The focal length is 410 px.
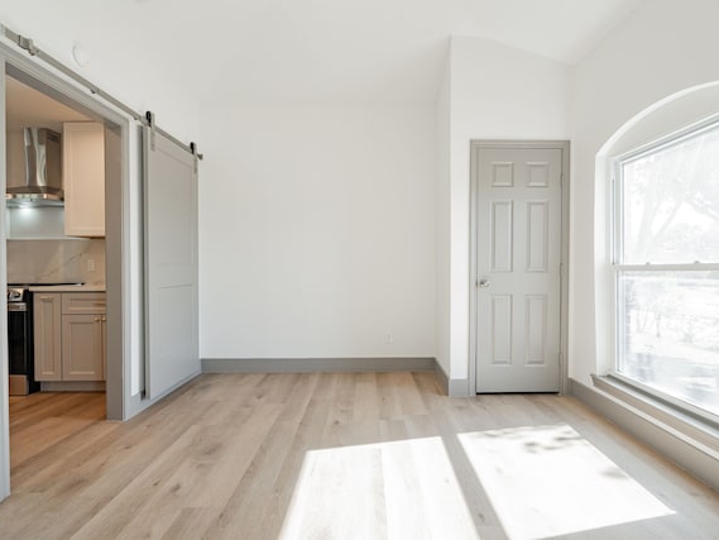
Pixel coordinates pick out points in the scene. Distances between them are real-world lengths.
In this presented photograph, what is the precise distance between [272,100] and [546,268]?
10.6 ft

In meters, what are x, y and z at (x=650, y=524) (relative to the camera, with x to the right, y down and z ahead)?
(1.27, 1.11, 1.76)

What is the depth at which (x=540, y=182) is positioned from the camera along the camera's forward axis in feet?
11.8

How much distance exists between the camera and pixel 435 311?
4491 mm

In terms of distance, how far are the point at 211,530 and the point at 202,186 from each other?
3579mm

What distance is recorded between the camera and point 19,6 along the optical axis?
222cm

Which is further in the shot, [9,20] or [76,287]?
[76,287]

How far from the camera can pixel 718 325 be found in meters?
2.19

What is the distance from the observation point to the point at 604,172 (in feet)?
10.5

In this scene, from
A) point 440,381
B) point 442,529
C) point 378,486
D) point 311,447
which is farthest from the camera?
point 440,381

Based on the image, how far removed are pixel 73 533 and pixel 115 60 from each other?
294 cm

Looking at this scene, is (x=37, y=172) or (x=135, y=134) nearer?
(x=135, y=134)

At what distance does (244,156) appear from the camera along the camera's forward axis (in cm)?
455

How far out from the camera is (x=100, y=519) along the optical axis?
190 centimetres

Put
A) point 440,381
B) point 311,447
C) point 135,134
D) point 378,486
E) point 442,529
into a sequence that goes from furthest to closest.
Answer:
point 440,381 > point 135,134 > point 311,447 > point 378,486 > point 442,529

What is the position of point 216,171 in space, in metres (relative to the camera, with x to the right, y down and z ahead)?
(-1.55, -1.07, 4.55)

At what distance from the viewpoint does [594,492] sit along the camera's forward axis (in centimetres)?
203

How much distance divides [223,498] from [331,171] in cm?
333

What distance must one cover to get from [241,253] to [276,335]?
0.97 m

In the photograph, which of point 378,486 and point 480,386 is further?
point 480,386

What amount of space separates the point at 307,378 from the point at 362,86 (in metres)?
3.01

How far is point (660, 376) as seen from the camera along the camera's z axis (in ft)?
8.77

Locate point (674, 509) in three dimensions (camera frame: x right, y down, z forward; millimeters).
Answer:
(1460, 1107, 1873)
